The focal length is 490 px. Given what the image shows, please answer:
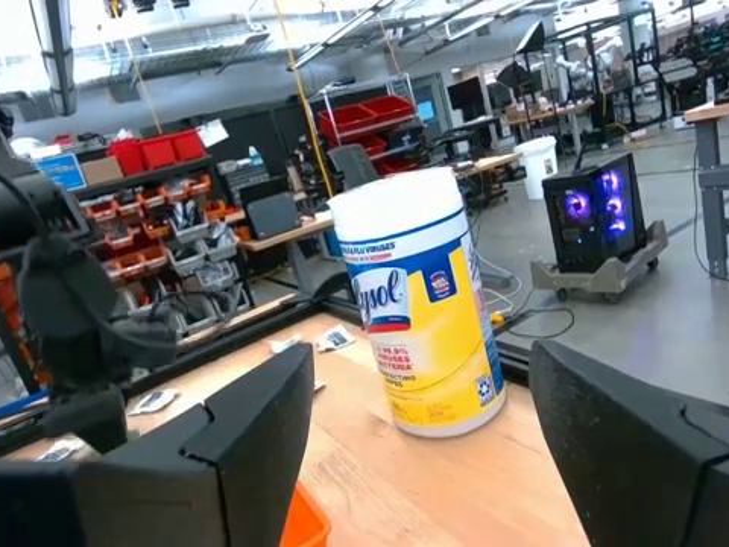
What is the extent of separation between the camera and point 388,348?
1.329 ft

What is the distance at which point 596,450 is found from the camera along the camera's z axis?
79 millimetres

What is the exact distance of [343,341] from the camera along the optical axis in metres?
0.690

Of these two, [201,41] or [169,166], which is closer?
[169,166]

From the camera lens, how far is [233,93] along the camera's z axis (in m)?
4.999

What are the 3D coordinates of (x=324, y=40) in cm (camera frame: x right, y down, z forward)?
(-40.1, -232.7, 491.8)

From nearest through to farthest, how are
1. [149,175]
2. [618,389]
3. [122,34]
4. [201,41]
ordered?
[618,389] → [149,175] → [122,34] → [201,41]

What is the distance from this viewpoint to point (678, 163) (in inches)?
159.53

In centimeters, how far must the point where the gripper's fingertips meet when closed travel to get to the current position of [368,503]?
30.7

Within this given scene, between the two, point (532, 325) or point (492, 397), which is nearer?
point (492, 397)

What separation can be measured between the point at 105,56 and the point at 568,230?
14.236 ft

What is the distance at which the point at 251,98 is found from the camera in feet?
16.588

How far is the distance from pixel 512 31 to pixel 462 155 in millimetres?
2311

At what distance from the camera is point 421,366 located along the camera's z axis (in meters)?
0.398

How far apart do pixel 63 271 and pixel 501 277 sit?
280.0 cm

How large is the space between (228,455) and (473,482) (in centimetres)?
34.4

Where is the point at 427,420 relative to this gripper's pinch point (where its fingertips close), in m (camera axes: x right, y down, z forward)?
(0.041, 0.105, 0.305)

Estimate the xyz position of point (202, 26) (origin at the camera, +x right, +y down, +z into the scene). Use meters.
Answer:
(-1.517, -2.315, 4.628)

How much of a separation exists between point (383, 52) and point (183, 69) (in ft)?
6.655

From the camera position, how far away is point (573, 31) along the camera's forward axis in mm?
4673

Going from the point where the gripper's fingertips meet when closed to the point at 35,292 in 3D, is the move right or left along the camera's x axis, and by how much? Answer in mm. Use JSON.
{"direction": "left", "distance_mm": 263}

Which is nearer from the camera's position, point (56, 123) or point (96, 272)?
point (96, 272)

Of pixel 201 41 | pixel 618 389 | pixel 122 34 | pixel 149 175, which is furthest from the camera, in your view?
pixel 201 41

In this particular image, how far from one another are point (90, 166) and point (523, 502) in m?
2.424

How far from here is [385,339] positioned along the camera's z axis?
40.3cm

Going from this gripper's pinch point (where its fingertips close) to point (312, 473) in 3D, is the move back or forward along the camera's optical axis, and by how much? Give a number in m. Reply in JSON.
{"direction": "forward", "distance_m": 0.318}

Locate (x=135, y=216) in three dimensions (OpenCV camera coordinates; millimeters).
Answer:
(-1151, -287, 2495)
